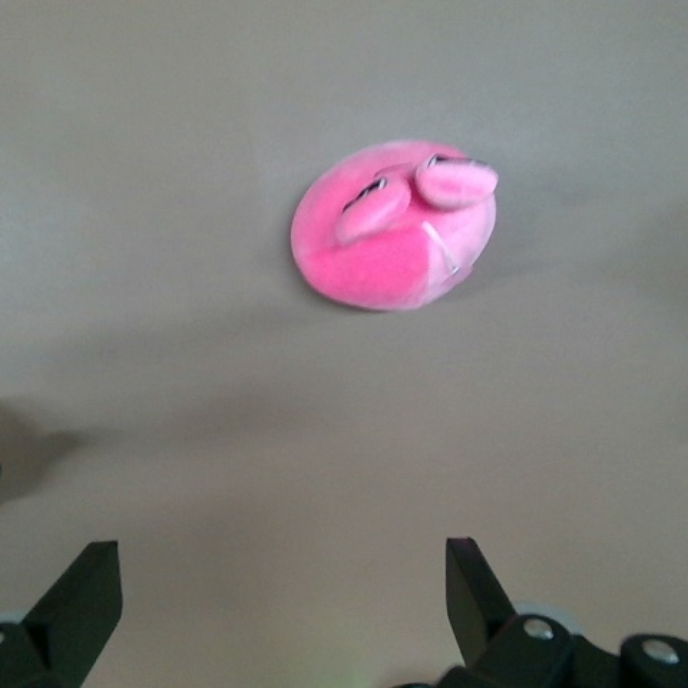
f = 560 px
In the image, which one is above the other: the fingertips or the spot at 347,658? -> The fingertips.
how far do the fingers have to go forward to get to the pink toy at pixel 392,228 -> 30.0 centimeters.
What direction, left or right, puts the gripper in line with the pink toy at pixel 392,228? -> Right.
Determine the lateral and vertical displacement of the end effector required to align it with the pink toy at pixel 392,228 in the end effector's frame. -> 7.2 centimeters to the right, 12.1 centimeters up.
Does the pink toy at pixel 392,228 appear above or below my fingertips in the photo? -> Above.
